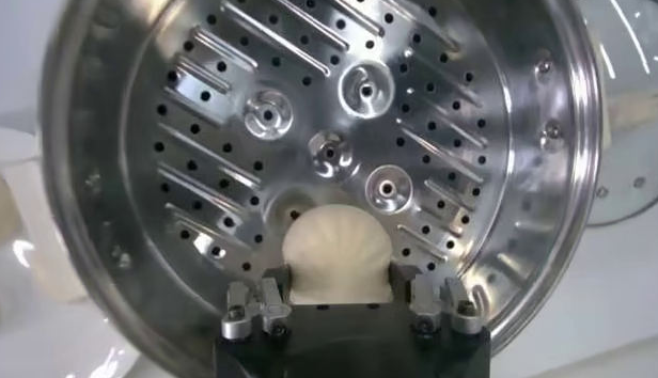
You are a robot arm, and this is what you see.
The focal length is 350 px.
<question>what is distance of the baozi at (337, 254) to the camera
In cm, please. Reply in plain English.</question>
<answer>Around 23.0 cm.</answer>
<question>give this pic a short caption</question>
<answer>robot gripper with a pale bun over a metal steamer</answer>
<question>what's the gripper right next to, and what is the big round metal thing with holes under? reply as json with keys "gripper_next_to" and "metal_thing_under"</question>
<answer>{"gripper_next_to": "pale rounded bun-like item", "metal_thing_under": "gripper and pale rounded bun-like item"}</answer>
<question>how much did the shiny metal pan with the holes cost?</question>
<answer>can't tell the price from a photo</answer>
